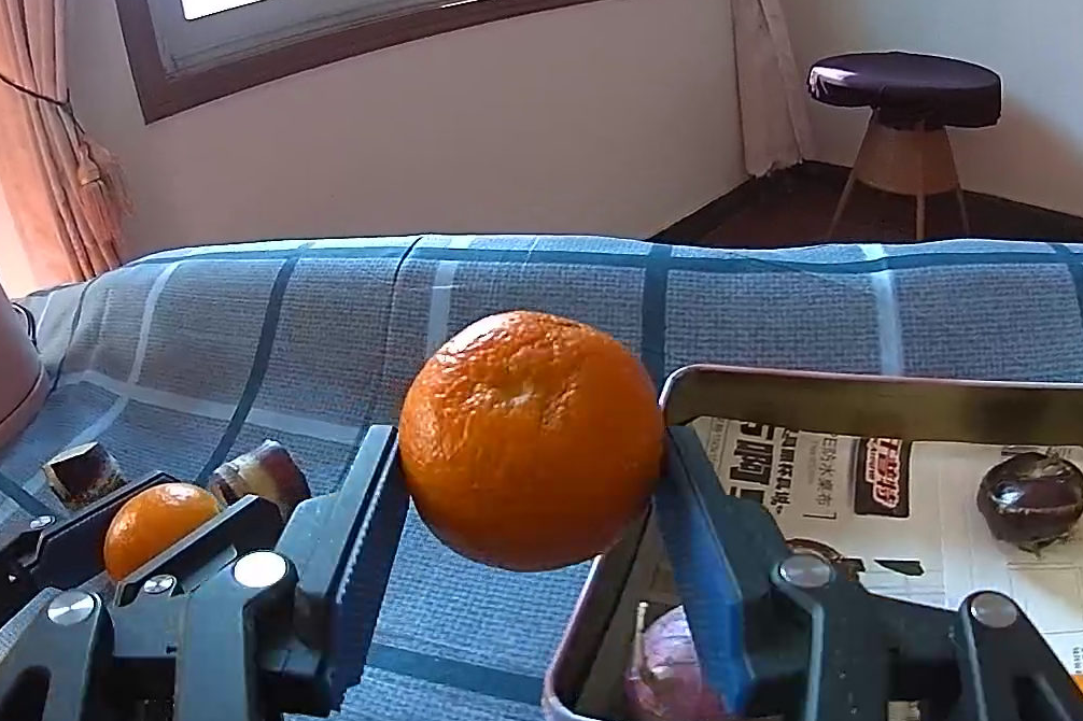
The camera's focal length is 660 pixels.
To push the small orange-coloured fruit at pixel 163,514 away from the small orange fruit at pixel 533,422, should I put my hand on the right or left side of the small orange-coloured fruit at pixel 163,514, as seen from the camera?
right
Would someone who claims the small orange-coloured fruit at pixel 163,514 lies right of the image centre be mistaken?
yes
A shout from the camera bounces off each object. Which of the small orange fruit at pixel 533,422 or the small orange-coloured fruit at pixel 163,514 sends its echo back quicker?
the small orange fruit
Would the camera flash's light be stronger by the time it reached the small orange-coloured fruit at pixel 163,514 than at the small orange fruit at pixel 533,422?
no
